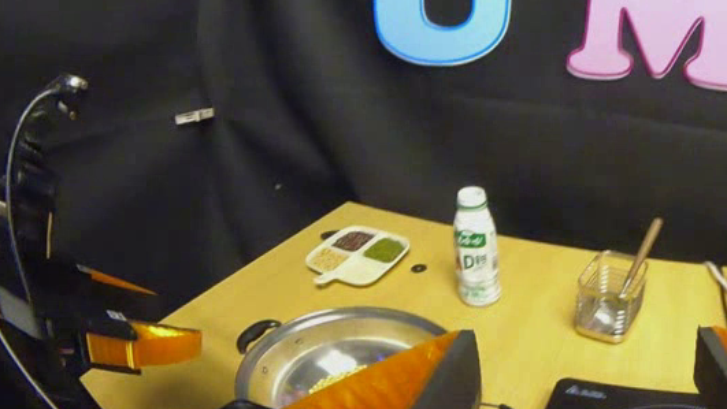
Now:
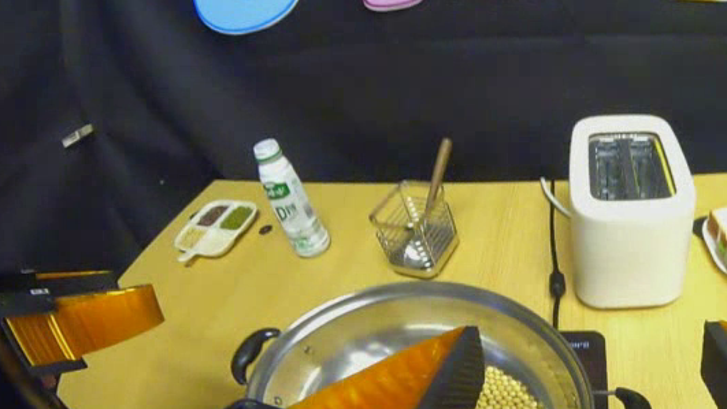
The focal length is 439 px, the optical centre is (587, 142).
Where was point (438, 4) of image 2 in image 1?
[638, 82]
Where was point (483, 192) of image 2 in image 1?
[655, 267]
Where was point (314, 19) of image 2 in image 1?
[501, 66]
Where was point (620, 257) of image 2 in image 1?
out of view
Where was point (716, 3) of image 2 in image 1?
out of view
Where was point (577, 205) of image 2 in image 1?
out of view
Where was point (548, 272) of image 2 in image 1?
out of view
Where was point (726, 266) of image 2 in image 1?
out of view
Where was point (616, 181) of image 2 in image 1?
out of view
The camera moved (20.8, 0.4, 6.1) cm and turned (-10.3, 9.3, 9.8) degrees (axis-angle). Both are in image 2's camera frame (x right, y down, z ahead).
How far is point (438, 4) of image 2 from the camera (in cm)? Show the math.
Same point in image 1: (638, 82)
Lens distortion: too large to triangulate
Depth ≈ 72.2 cm
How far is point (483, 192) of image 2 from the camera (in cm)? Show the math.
Same point in image 1: (655, 267)
Lens distortion: too large to triangulate
Depth ≈ 74.7 cm
